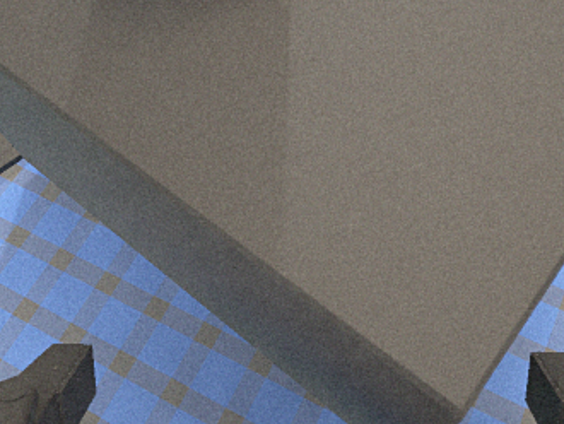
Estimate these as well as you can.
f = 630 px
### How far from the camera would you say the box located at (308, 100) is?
~8.9 centimeters

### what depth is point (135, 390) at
~16.4 centimeters

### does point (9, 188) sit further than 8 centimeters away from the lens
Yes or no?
yes

